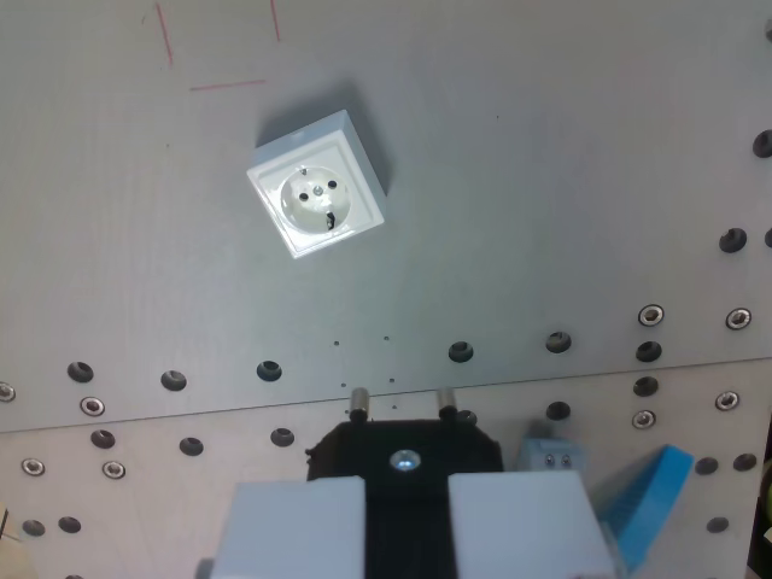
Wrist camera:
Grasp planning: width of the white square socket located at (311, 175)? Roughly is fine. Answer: about 7 centimeters
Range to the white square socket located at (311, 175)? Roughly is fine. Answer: about 43 centimeters
